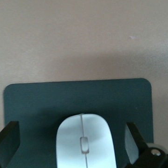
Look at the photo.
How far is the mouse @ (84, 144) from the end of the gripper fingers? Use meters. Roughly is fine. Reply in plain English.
The distance separating the mouse @ (84, 144) from the fingertips is 0.02 meters.
